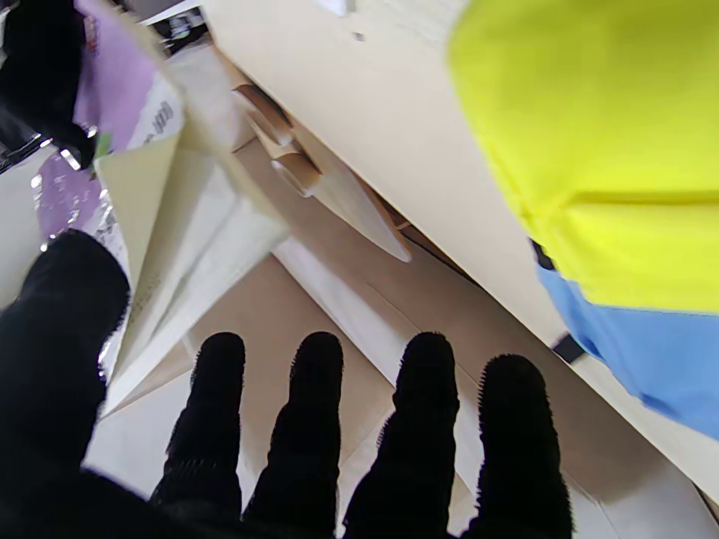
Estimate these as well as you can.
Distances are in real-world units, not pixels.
The estimated distance from point (698,196) to point (616,403) is 33.5 centimetres.
In camera coordinates, point (491,210) has a depth of 42.9 centimetres.
Comparing how far point (660,346) and point (698,196) are from the camera, the farther is point (660,346).
The distance from the camera to point (299,106) is 72.7 centimetres.
The segment joining point (491,210) and point (660,346) has a length of 20.0 centimetres.
The scene depth at point (671,129) is 17.8 centimetres.
